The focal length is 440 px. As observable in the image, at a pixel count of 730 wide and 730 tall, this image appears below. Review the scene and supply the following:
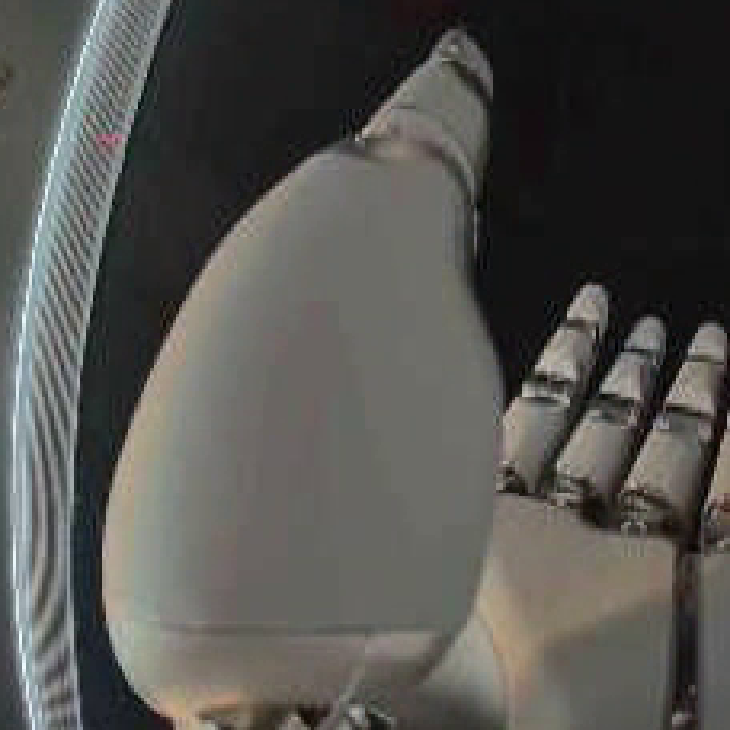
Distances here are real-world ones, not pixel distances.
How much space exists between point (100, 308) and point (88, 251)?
0.161 metres

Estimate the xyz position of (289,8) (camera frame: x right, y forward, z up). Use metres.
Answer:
(-0.229, 0.990, 0.736)

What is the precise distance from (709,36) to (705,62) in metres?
0.045

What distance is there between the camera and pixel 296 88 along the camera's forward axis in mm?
947

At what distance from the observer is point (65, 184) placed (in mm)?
1268

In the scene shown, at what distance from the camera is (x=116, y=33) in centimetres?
129.1

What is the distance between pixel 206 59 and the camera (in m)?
1.161

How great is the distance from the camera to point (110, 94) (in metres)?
1.306

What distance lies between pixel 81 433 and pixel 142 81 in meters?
0.993

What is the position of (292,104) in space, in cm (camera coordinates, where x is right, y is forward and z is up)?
(-18.4, 94.7, 47.9)

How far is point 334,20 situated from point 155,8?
3.176ft

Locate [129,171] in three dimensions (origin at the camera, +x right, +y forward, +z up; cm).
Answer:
(-81.6, 132.2, 47.4)

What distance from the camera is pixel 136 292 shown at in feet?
4.007

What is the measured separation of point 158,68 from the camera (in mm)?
1316

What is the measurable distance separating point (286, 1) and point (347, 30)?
270 millimetres

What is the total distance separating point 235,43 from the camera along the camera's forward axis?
1.096m

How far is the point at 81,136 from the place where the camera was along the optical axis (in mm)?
1274
